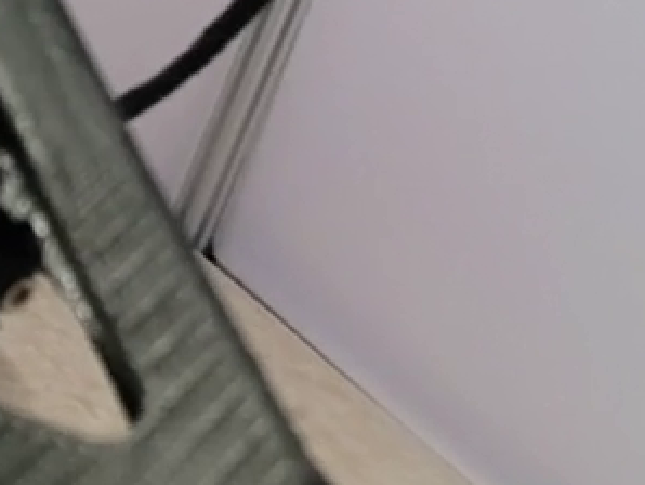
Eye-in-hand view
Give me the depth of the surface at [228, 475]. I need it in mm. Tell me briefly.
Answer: Measured from the camera, the surface at [228, 475] is 85 mm away.
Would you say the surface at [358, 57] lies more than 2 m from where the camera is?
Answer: No.
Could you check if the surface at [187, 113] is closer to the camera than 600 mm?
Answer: No.
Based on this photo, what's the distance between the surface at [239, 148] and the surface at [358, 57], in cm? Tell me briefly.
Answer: The distance from the surface at [239, 148] to the surface at [358, 57] is 14.4 cm.
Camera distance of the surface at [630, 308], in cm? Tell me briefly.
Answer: From the viewpoint of this photo, the surface at [630, 308] is 73.9 cm away.
